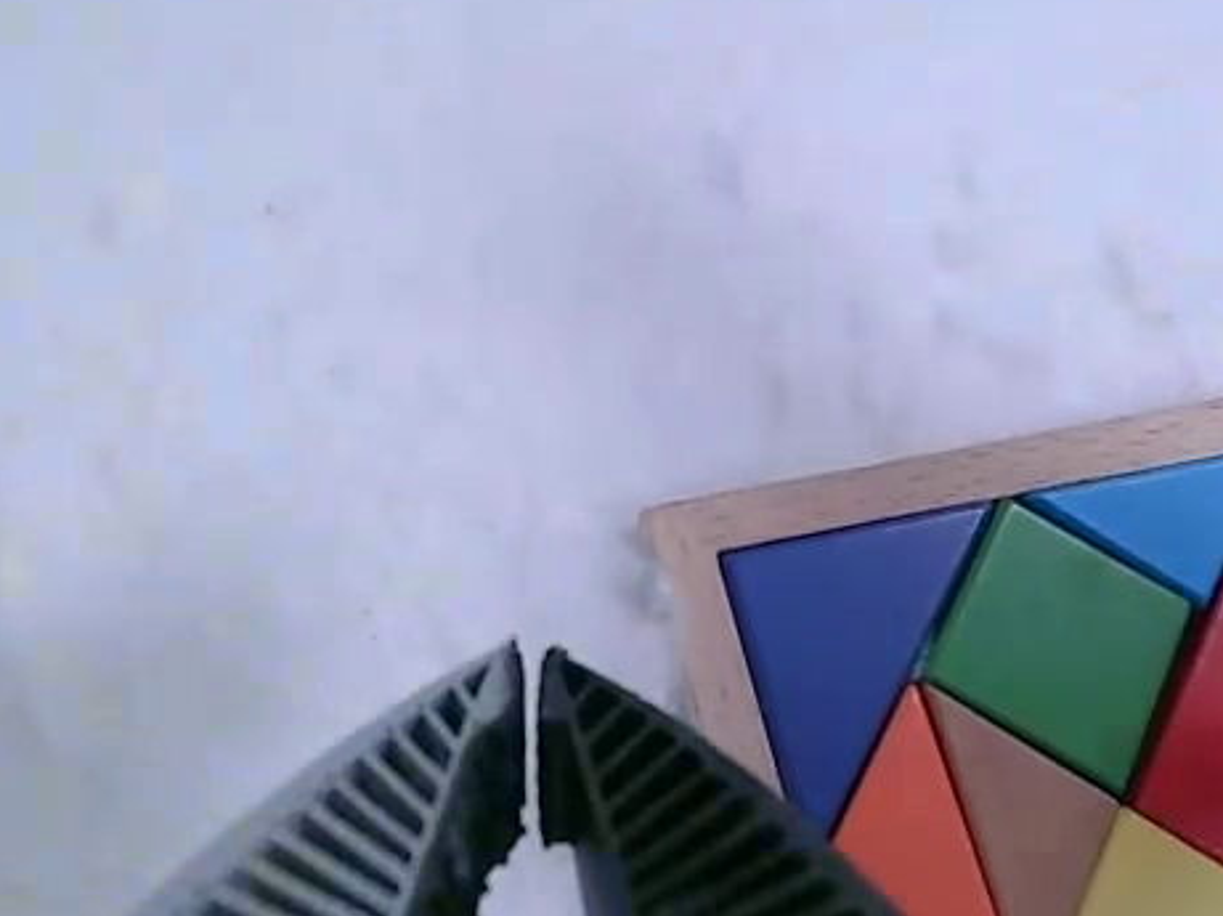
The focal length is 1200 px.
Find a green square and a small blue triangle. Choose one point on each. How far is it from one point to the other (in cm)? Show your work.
Green square: pixel (1057, 641), depth ≈ 18.7 cm
Small blue triangle: pixel (834, 609), depth ≈ 18.6 cm
Gap in the image plane ≈ 3.5 cm
Depth gap = 18.7 − 18.6 = 0.1 cm
Straight-line distance = √(gap in the image plane² + depth gap²) = √(3.5² + 0.1²) = 3.5 cm
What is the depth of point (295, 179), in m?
0.210
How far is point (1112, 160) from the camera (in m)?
0.233
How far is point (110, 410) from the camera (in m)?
0.191
